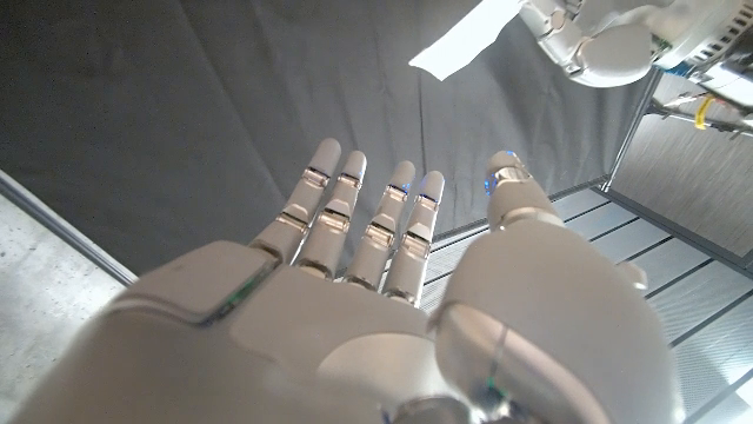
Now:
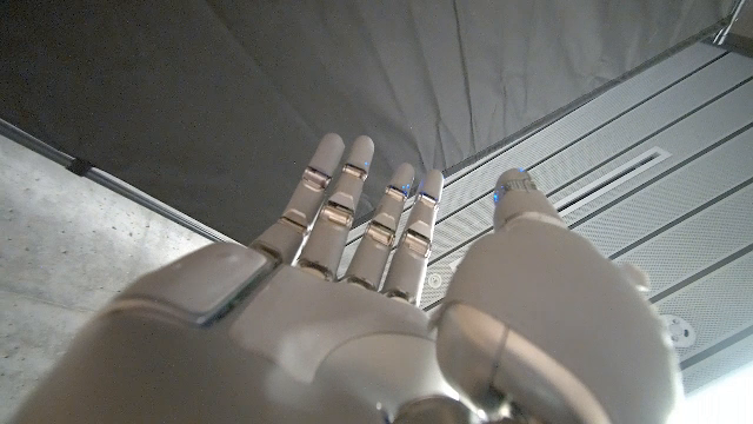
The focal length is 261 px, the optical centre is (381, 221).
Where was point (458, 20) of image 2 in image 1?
[423, 123]
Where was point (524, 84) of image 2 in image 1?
[471, 186]
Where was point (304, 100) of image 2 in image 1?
[274, 152]
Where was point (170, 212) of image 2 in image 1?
[74, 237]
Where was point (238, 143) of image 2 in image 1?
[190, 176]
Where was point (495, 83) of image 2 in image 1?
[449, 179]
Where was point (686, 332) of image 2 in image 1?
out of view
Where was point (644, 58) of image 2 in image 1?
[558, 188]
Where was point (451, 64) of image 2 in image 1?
[414, 155]
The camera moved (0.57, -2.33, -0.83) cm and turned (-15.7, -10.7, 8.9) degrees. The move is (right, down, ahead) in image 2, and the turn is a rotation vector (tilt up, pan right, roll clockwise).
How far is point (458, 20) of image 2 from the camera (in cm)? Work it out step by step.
Same point in image 1: (423, 123)
Lens distortion: small, but non-square pixels can throw off triangulation
Depth ≈ 51.8 cm
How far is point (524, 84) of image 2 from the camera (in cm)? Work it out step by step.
Same point in image 1: (471, 186)
Lens distortion: small, but non-square pixels can throw off triangulation
Depth ≈ 67.8 cm
